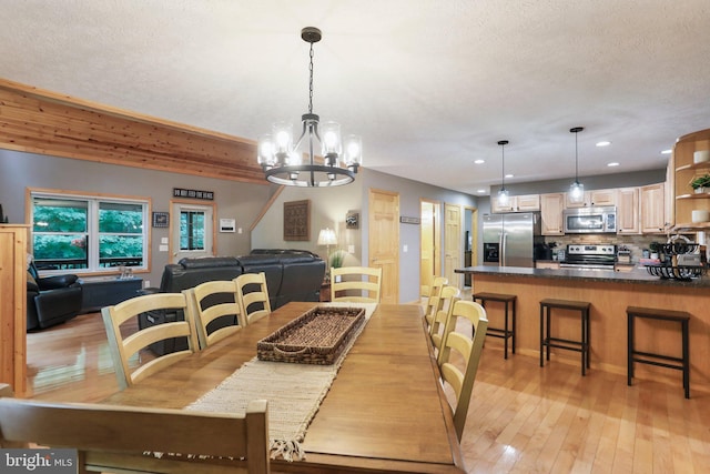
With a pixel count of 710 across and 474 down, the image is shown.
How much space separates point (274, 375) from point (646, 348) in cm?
353

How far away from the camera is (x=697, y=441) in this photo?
2.19 m

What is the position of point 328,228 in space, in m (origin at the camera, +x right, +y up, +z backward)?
(-0.46, 0.16, -6.30)

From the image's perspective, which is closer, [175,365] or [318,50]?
[175,365]

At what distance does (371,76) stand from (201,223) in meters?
6.49

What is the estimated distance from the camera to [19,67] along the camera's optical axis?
2.51 metres

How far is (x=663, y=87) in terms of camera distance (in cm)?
277

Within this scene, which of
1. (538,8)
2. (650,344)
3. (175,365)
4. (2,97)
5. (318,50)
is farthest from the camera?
(2,97)

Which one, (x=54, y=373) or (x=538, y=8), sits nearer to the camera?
(x=538, y=8)

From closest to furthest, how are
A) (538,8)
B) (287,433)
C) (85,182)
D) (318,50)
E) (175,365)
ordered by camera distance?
(287,433), (175,365), (538,8), (318,50), (85,182)

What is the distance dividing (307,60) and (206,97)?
3.78ft

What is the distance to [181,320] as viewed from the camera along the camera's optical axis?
11.0 ft

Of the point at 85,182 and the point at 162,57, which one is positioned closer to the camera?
the point at 162,57

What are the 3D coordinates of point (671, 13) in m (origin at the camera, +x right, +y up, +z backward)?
(1.69, 1.19, -1.88)

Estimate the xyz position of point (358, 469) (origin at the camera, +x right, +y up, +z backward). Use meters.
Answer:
(0.01, -0.52, -0.79)

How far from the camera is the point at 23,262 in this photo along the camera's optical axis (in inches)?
109

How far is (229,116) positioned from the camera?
3537 mm

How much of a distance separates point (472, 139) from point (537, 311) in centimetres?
211

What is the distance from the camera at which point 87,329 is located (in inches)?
193

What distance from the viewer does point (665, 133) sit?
3.98 m

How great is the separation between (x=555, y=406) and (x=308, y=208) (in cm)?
505

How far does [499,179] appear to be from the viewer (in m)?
6.96

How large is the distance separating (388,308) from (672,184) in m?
3.95
